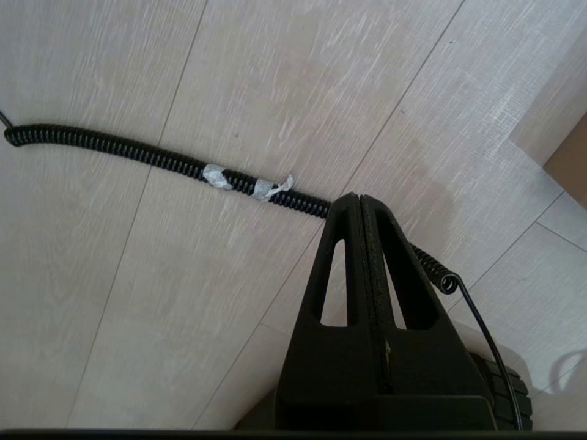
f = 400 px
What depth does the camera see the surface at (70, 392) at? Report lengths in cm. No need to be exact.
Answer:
~71 centimeters
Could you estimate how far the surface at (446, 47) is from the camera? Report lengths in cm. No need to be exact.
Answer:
~36 centimeters
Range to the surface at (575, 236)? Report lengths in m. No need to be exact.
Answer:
~0.43 meters
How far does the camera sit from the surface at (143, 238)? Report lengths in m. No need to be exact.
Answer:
~0.53 meters
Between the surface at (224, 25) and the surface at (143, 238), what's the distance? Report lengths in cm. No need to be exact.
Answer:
~28 centimeters
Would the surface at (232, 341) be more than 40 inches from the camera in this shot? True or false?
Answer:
false
